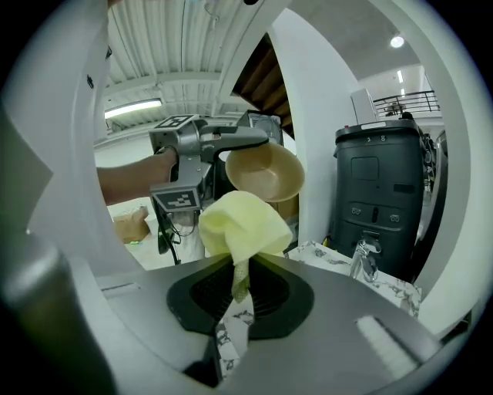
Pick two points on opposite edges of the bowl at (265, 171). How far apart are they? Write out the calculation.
Actual span ≈ 12.3 cm
Opposite edges: (230, 154), (301, 186)
Span in pixels = √((301 − 230)² + (186 − 154)²) = 78 px
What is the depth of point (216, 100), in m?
1.859
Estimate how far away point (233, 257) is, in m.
0.090
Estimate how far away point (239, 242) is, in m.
0.094
